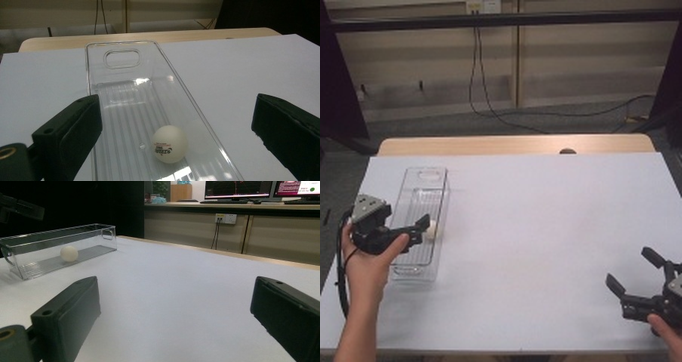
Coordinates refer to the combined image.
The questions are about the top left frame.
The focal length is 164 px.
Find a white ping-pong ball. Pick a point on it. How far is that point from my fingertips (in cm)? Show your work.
Where the fingertips would meet: pixel (174, 101), depth ≈ 11.4 cm
White ping-pong ball: pixel (169, 144), depth ≈ 16.5 cm
Ahead = object depth - fingertip depth = 16.5 - 11.4 = 5.1 cm
Right of the fingertips ≈ 0.0 cm
Down from the fingertips ≈ 4.7 cm
Straight-line distance = √(ahead² + right² + down²) = √(5.1² + 0.0² + 4.7²) = 6.9 cm
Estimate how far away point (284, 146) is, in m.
0.07
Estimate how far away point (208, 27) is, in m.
1.77
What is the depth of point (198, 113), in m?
0.16
